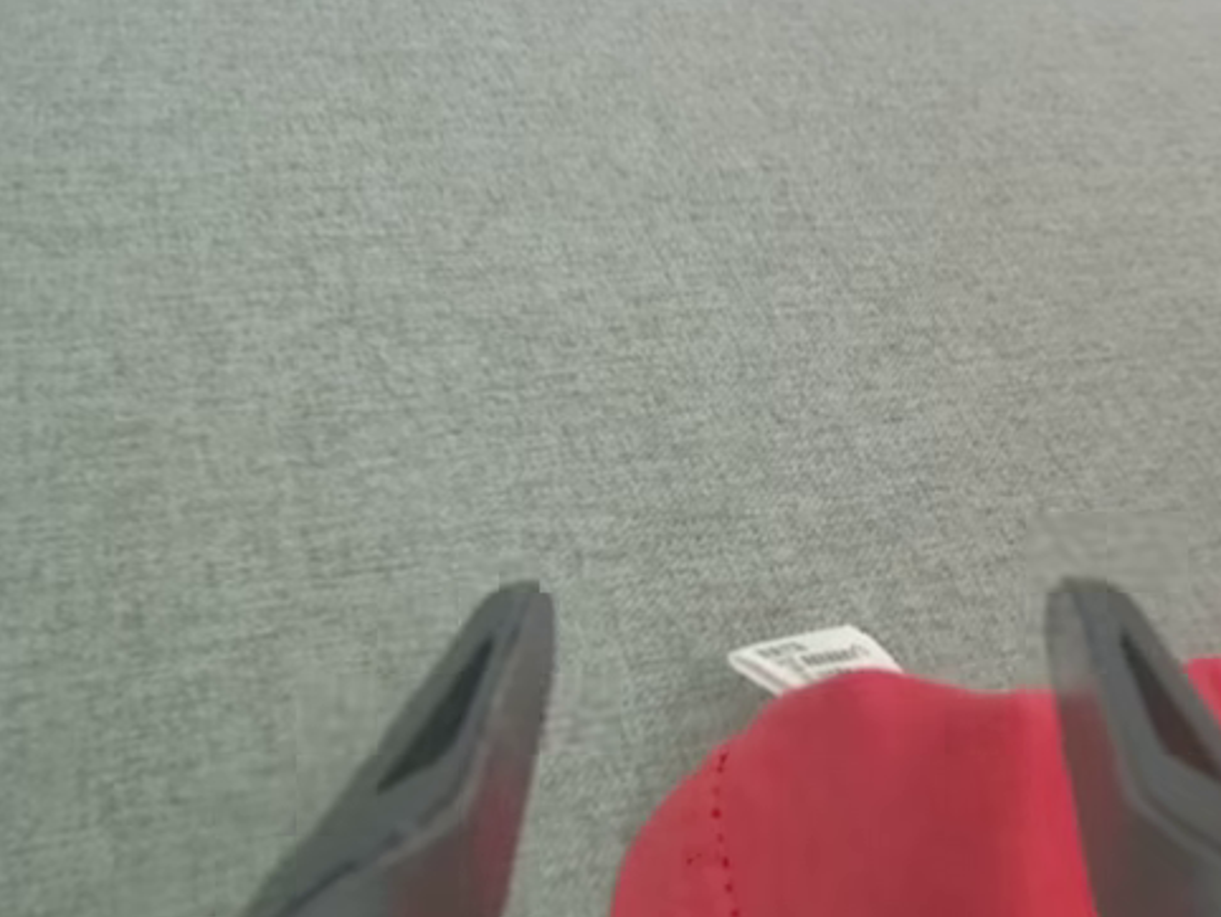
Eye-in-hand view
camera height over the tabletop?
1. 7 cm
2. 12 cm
2.
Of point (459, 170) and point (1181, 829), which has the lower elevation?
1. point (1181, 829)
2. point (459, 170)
2.
